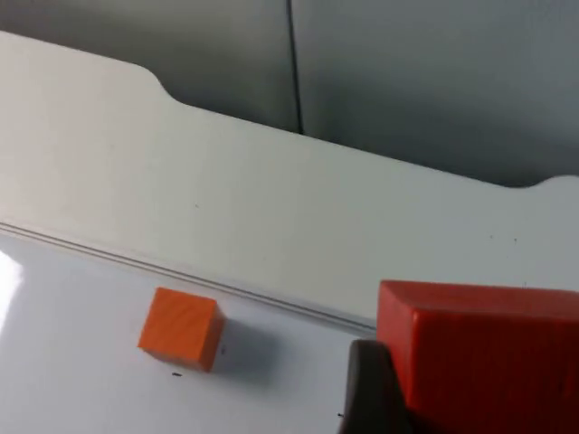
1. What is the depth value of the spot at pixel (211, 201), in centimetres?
Roughly 51.6 centimetres from the viewpoint.
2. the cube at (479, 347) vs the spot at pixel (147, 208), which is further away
The spot at pixel (147, 208).
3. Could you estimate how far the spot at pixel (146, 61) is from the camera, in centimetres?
63.8 centimetres.
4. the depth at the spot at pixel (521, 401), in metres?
0.088 metres.
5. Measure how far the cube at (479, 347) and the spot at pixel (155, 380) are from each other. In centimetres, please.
40.7 centimetres or so.
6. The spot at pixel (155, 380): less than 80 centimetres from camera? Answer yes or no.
yes
